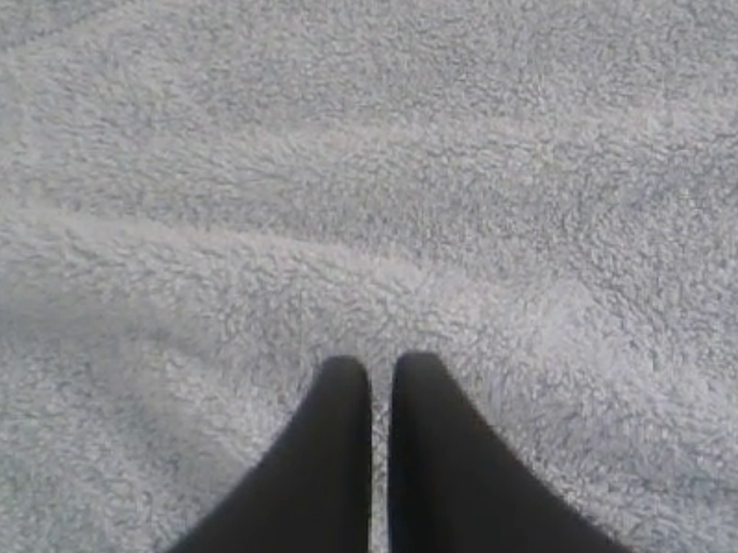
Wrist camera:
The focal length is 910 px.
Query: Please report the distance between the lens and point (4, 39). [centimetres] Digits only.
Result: 25.1
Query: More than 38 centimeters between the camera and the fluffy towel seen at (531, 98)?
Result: no
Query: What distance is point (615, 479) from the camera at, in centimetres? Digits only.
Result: 22.9
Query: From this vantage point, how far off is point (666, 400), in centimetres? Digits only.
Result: 23.6
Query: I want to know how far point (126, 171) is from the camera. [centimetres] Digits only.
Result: 24.1
